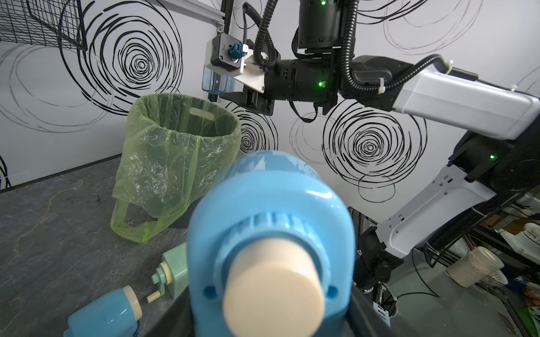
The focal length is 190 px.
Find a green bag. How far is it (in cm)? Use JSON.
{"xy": [199, 127], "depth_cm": 48.2}
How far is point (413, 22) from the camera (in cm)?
50.5
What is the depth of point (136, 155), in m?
0.30
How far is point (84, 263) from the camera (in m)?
0.34
